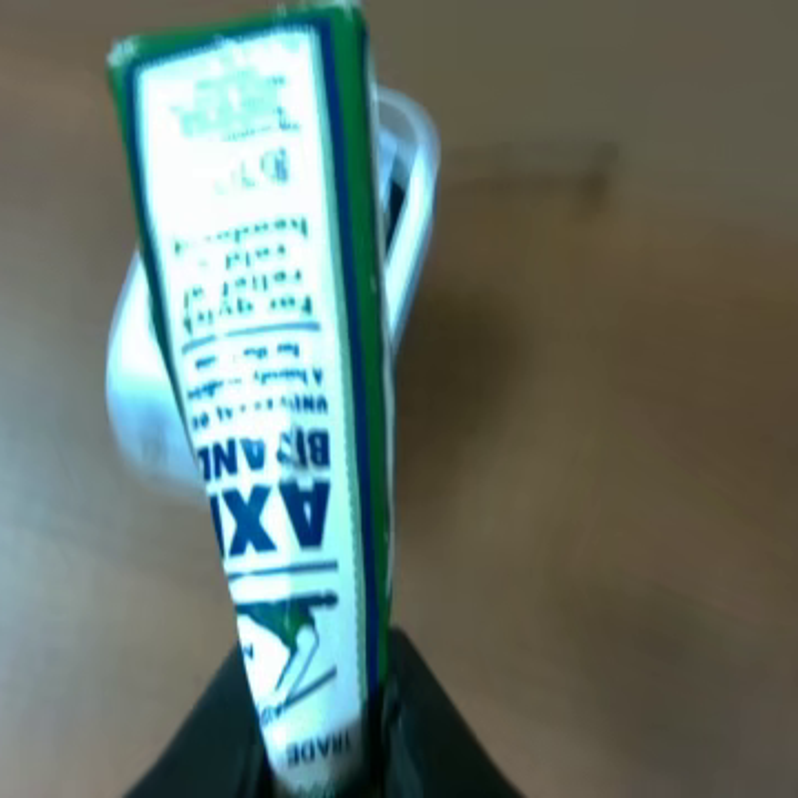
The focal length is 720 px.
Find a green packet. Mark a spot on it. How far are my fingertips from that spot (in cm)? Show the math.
Where the fingertips would meet: at (326, 660), depth ~ 9.5 cm
Green packet: at (242, 96), depth ~ 6.4 cm
Ahead = object depth - fingertip depth = 6.4 - 9.5 = -3.1 cm
Right of the fingertips ~ -0.7 cm
Down from the fingertips ~ -6.2 cm
Total distance = sqrt(ahead**2 + right**2 + down**2) = sqrt((-3.1)**2 + (-0.7)**2 + (-6.2)**2) = 7.0 cm
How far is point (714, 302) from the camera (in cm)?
32.6
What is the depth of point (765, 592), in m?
0.268
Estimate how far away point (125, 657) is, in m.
0.255
